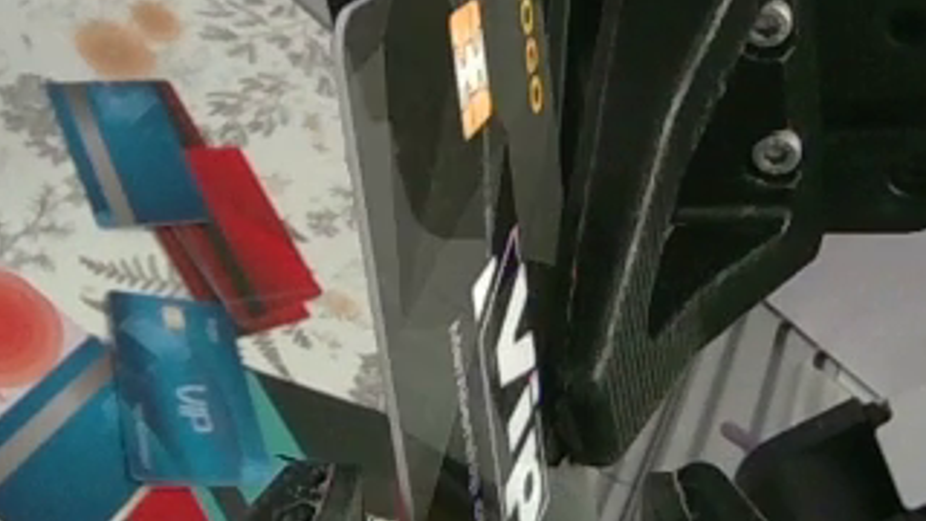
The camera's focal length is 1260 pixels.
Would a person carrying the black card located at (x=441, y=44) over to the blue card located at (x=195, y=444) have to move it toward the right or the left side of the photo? left
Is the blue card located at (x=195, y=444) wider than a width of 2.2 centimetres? Yes
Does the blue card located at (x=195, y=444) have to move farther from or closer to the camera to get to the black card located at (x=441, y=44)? closer
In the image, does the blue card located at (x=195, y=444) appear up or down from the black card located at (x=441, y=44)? down
